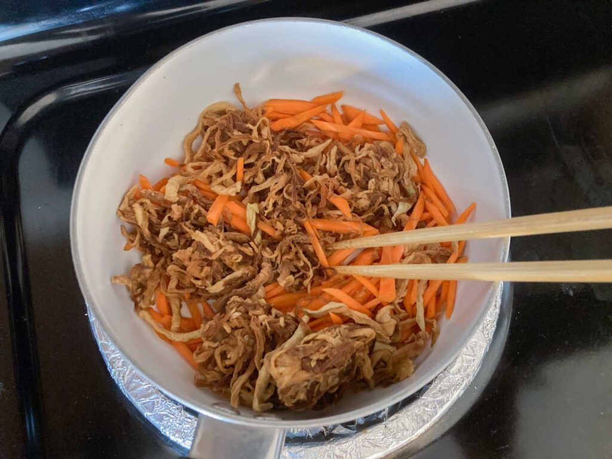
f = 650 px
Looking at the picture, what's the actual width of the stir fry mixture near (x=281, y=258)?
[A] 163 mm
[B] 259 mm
[A] 163 mm
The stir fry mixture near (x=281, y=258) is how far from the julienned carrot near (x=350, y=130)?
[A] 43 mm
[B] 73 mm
[B] 73 mm
